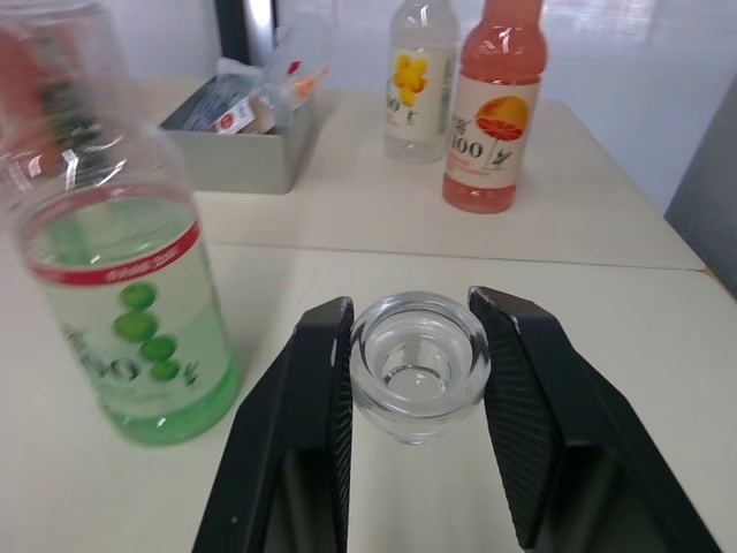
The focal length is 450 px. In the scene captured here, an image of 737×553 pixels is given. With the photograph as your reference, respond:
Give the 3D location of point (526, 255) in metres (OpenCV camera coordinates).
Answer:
(0.117, -0.013, 0.335)

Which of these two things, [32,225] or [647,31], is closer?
[32,225]

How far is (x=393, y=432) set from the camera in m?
0.082

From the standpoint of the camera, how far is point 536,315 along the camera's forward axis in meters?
0.079

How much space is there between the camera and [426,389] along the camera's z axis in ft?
0.289

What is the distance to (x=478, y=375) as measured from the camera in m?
0.081

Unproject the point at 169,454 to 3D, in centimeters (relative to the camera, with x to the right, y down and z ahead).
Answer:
(-8.9, 8.1, 19.9)

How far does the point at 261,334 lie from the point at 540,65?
26.9 cm

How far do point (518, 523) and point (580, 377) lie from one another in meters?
0.027

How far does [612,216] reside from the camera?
390 millimetres

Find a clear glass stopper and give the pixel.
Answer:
(417,365)

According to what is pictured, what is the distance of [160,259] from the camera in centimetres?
15.8

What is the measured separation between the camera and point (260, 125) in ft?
1.217

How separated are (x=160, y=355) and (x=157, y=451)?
0.181 feet

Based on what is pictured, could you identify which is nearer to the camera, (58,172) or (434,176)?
(58,172)

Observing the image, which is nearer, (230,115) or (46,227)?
(46,227)

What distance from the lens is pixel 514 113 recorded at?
1.100ft

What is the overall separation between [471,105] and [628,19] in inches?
20.94
